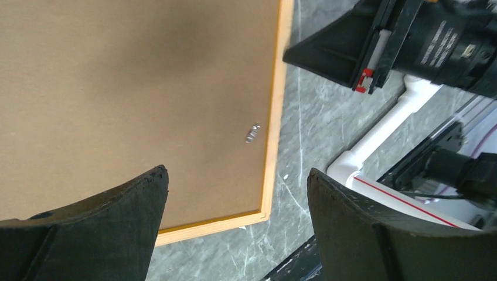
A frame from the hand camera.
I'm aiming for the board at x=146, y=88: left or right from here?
Left
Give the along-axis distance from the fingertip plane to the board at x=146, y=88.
106mm
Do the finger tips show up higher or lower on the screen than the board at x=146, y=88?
Lower
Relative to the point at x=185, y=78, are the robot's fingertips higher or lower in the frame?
Lower
